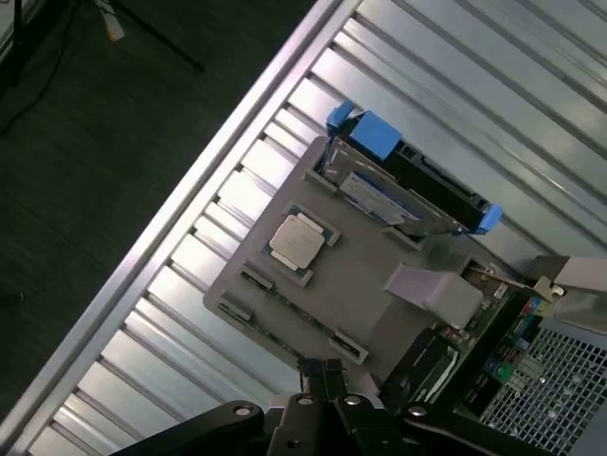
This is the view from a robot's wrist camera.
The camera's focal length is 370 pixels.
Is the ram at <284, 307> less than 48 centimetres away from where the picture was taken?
yes
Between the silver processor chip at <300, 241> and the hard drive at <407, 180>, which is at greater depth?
Out of the silver processor chip at <300, 241> and the hard drive at <407, 180>, the one further from the camera is the silver processor chip.
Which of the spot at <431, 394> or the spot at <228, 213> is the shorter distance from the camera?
Of the two, the spot at <431, 394> and the spot at <228, 213>, the one nearest the camera is the spot at <431, 394>.
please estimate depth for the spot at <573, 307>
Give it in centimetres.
The scene depth at the spot at <573, 307> is 31.5 centimetres.
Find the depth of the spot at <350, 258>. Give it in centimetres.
The spot at <350, 258> has a depth from the camera of 37.2 centimetres.
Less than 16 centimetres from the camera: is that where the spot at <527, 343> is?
no
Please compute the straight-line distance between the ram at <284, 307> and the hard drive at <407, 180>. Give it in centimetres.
Going straight from the ram at <284, 307> to the hard drive at <407, 180> covers 19.5 centimetres.
